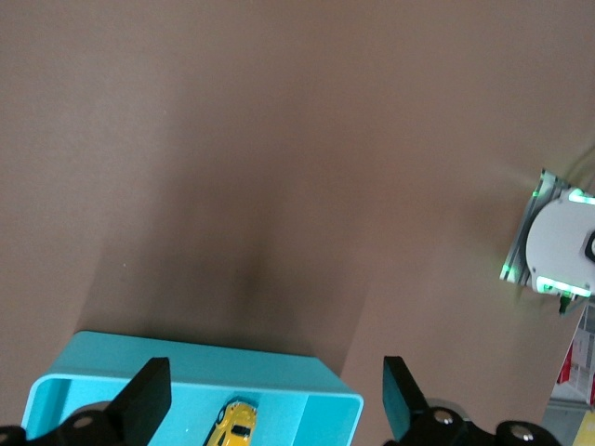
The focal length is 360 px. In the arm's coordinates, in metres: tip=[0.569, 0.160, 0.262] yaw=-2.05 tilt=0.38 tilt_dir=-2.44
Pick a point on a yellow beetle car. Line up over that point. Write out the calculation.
Yellow beetle car: at (236, 418)
Spot straight below the gripper: (209, 233)
Gap right in the image ≈ 0.010 m
Gap up in the image ≈ -0.226 m
Image right, in the arm's axes = (cos(yaw), sin(yaw)) = (cos(-2.05), sin(-2.05)) = (-0.461, -0.887)
Image up, in the arm's axes = (-sin(yaw), cos(yaw)) = (0.887, -0.461)
Move = gap right × image right + gap up × image up = 0.010 × (-0.461, -0.887) + (-0.226) × (0.887, -0.461) = (-0.205, 0.095) m
Target = tip + move = (0.569, 0.160) + (-0.205, 0.095) = (0.364, 0.255) m
Distance to move = √((-0.205)² + 0.095²) = 0.226 m
Already lined up (within 0.02 m)? 0.226 ≥ 0.02, so no
